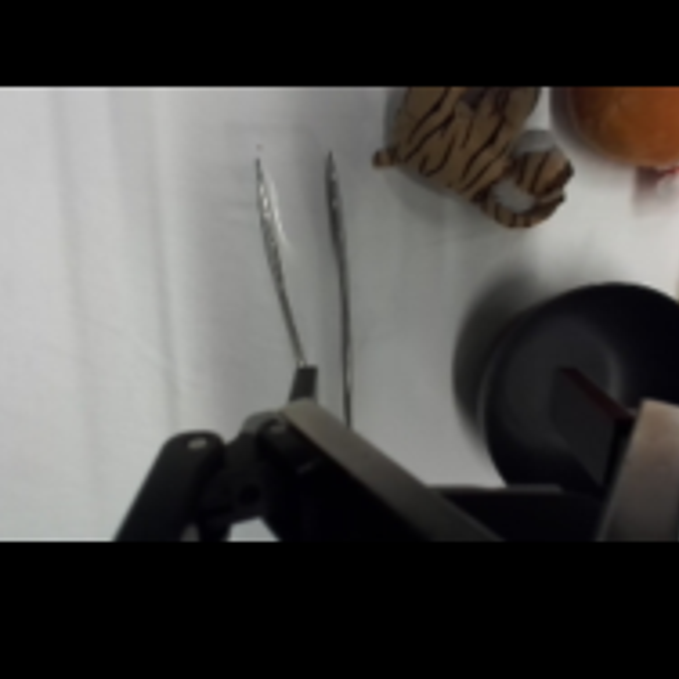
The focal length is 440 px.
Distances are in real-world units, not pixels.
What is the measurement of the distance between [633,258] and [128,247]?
404 mm

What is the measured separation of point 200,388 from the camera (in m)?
0.356

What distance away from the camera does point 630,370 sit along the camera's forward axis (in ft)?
1.158

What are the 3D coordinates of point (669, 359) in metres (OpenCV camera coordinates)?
(0.252, 0.015, 0.328)

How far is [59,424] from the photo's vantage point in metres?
0.355

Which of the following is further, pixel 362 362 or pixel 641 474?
pixel 362 362

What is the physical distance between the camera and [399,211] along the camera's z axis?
33.6 cm

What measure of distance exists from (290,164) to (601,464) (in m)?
0.286

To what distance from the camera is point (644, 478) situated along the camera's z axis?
3.24 inches

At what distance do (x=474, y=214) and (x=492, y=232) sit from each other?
21 mm

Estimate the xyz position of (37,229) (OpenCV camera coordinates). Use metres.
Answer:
(-0.223, -0.082, 0.325)

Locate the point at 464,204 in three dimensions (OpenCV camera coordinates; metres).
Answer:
(0.098, -0.107, 0.338)

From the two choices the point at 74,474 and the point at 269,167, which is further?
the point at 74,474

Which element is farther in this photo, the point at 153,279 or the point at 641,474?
the point at 153,279

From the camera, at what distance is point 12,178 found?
31.7 centimetres

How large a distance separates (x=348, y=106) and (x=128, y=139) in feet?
0.536

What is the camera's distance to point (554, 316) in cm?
34.6

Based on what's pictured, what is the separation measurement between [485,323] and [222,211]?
228 mm

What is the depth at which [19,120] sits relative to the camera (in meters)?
0.310

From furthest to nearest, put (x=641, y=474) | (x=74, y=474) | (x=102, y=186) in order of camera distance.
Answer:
(x=74, y=474), (x=102, y=186), (x=641, y=474)

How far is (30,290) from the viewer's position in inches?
13.12

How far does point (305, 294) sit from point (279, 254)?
0.037 m

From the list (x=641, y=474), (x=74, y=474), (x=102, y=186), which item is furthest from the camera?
(x=74, y=474)
